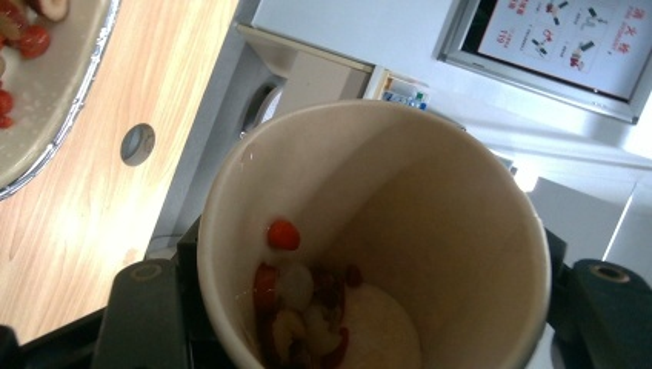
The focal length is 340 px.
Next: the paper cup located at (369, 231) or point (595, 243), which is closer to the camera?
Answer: The paper cup located at (369, 231)
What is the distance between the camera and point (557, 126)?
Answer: 51.0 inches
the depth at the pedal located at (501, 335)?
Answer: No pedal visible
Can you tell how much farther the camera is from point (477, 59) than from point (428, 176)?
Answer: 48.8 inches
